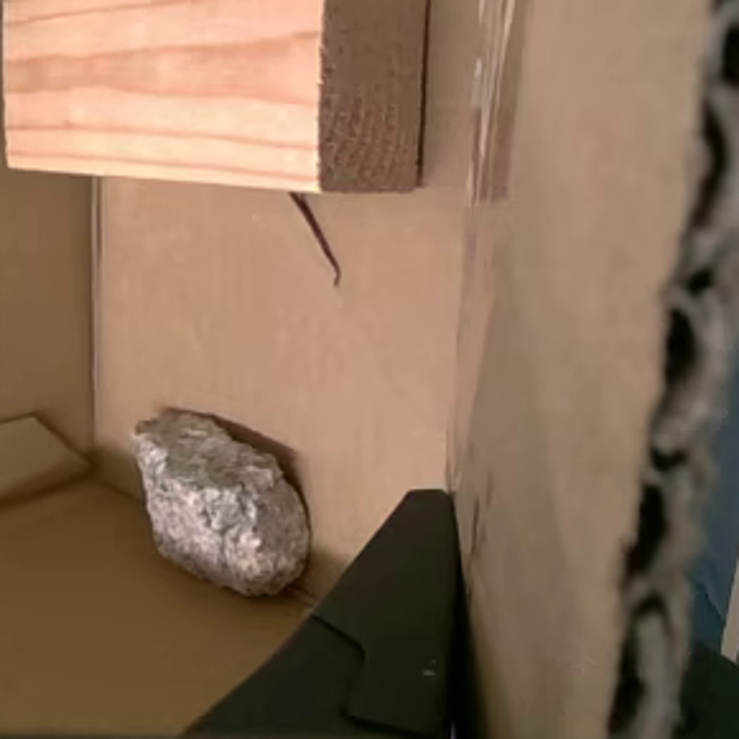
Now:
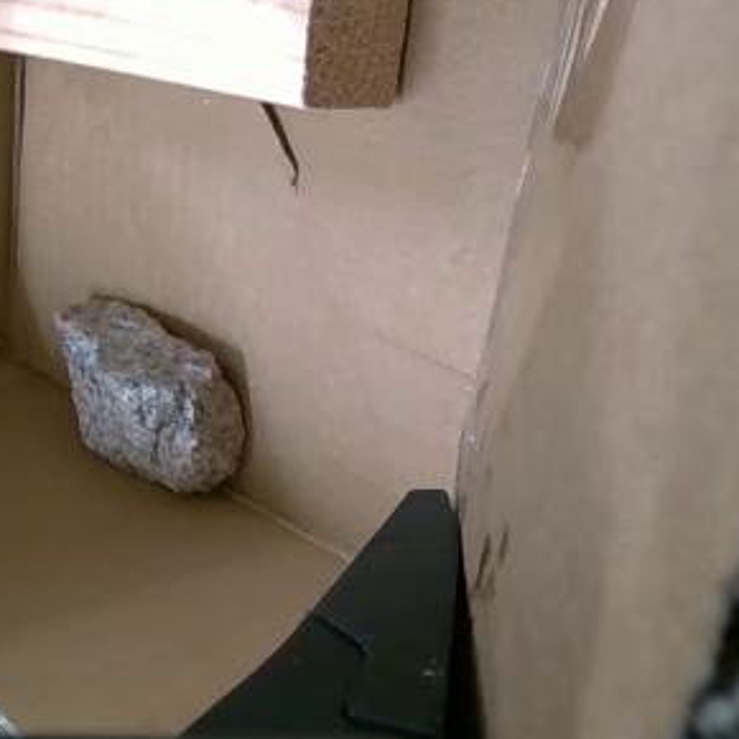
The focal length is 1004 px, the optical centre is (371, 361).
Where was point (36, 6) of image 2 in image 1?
[94, 129]
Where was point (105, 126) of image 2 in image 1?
[170, 248]
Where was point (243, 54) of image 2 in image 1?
[266, 149]
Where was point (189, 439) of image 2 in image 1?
[253, 539]
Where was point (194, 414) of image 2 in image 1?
[257, 514]
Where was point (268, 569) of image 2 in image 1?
hidden
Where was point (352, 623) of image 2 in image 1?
on the gripper
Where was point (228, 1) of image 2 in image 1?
[249, 105]
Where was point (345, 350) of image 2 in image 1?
[394, 441]
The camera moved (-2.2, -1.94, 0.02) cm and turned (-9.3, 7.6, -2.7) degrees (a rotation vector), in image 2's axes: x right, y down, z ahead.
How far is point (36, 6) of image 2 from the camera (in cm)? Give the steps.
In image 1: (94, 129)
Lens distortion: small
Corrected for the turn = (94, 129) rotated by (9.3, -7.6, 2.7) degrees = (-59, -85)
Disparity in x = -59 - 36 = -95 px
Pixels from centre = -59 - 371 = -430 px
Depth = (focal length * move right - pixels from centre * move ahead) / disparity = (1004 * (-2.2) - (-430) * 0.02) / (-95) = (-2208.8 - (-8.6)) / (-95) = -2200.2 / (-95) = 23.2 cm
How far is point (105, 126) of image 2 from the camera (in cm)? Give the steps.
In image 1: (170, 248)
Lens distortion: small
Corrected for the turn = (170, 248) rotated by (9.3, -7.6, 2.7) degrees = (27, 57)
Disparity in x = 27 - 105 = -78 px
Pixels from centre = 27 - 371 = -344 px
Depth = (focal length * move right - pixels from centre * move ahead) / disparity = (1004 * (-2.2) - (-344) * 0.02) / (-78) = (-2208.8 - (-6.88)) / (-78) = -2201.92 / (-78) = 28.2 cm
